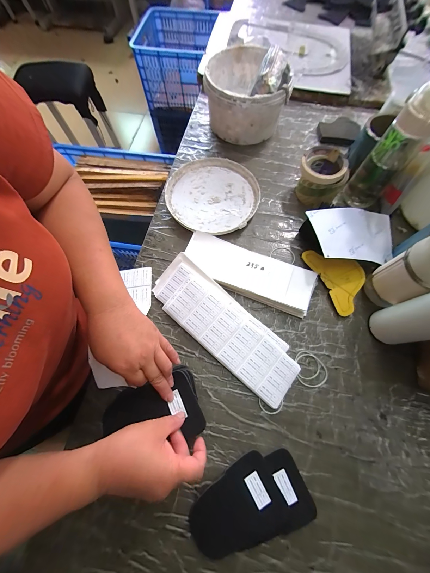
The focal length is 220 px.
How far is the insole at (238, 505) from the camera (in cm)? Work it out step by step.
Endpoints: (189, 530), (277, 488)
Actual size ≈ 14.0 cm
Apparent size = √((277 − 189)² + (530 − 488)²) = 98 px
Depth = focal length × actual size / apparent size = 220 × 14.0 / 98 = 31.4 cm
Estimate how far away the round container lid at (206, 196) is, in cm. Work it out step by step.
Endpoints: (164, 196), (260, 196)
Actual size ≈ 22.7 cm
Apparent size = 260 − 164 = 96 px
Depth = focal length × actual size / apparent size = 220 × 22.7 / 96 = 52.0 cm
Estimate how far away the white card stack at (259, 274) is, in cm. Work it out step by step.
Endpoints: (184, 251), (310, 296)
Actual size ≈ 26.9 cm
Apparent size = √((310 − 184)² + (296 − 251)²) = 134 px
Depth = focal length × actual size / apparent size = 220 × 26.9 / 134 = 44.2 cm
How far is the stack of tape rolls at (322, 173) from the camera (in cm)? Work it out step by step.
Endpoints: (317, 145), (317, 208)
Actual size ≈ 14.3 cm
Apparent size = 208 − 145 = 63 px
Depth = focal length × actual size / apparent size = 220 × 14.3 / 63 = 49.9 cm
